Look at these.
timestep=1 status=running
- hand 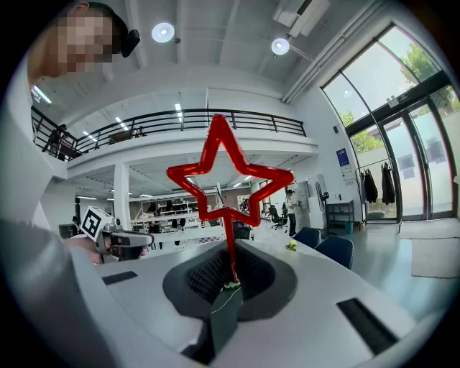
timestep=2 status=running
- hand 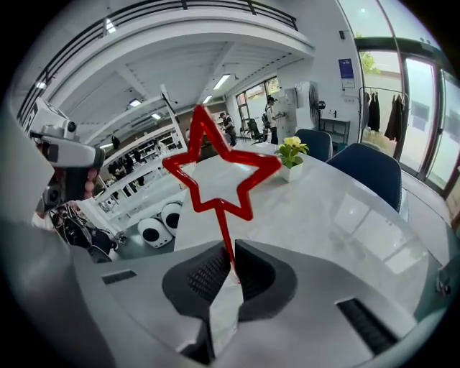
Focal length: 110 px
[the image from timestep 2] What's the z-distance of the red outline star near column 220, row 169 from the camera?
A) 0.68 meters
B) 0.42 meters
A) 0.68 meters
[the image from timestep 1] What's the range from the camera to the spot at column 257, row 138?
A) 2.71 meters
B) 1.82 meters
A) 2.71 meters
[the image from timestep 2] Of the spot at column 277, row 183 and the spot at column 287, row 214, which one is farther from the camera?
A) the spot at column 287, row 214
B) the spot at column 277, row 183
B) the spot at column 277, row 183
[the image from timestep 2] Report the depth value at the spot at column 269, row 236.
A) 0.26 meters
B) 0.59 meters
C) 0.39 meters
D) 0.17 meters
A) 0.26 meters
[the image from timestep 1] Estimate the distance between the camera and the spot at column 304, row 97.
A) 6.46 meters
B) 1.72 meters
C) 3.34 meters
C) 3.34 meters
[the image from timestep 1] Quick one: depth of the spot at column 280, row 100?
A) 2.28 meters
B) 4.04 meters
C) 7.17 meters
B) 4.04 meters
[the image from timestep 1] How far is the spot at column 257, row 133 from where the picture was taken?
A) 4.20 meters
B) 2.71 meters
B) 2.71 meters
